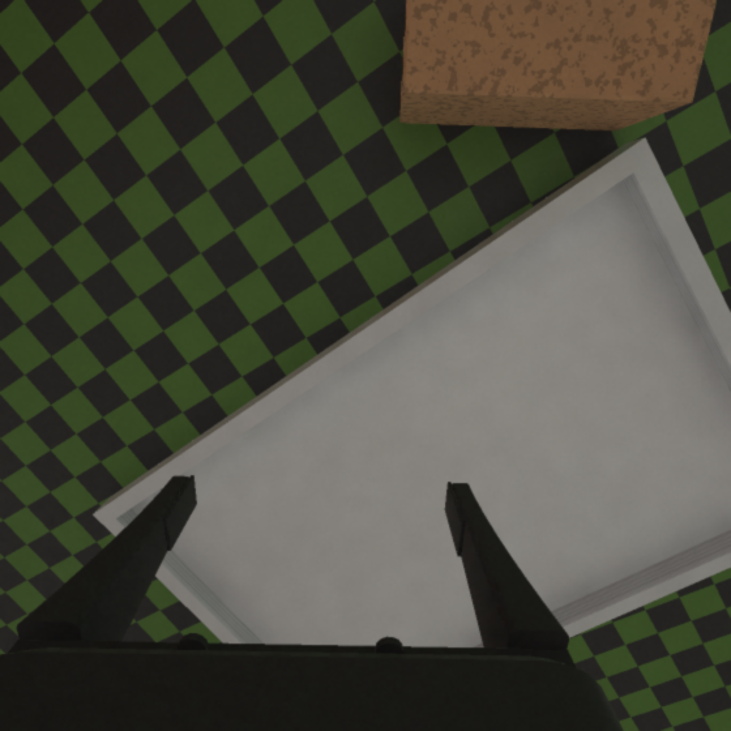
Of pixel (295, 171) and the box at pixel (551, 62), which sits deeper in the scene? Reply in plain English.
In terms of distance to the camera, between pixel (295, 171) and the box at pixel (551, 62) the larger belongs to pixel (295, 171).
So how far away from us is the tray at pixel (495, 402) in this picture? A rough figure will do. Reply in plain English.
The camera is separated from the tray at pixel (495, 402) by 194 mm.
Camera-to-pixel (347, 358) range? A rough figure will do. Reply in plain English.
The estimated depth of pixel (347, 358) from the camera is 181 mm.
If I'm looking through this camera, how far away is pixel (631, 273)? A rough figure will do. Reply in plain English.
The range from the camera to pixel (631, 273) is 174 mm.
Need the closer of pixel (59, 52) and pixel (30, 283) to the camera. Reply in plain English.
Between pixel (59, 52) and pixel (30, 283), the lens is nearest to pixel (59, 52).
From this vantage point, how far off is pixel (253, 139)? A rough figure will do. Reply in plain English.
The depth of pixel (253, 139) is 169 mm.
Please tell me the depth of pixel (559, 317) as seen from the camera. A rough figure will do. Reply in plain English.
The distance between the lens and pixel (559, 317) is 181 mm.
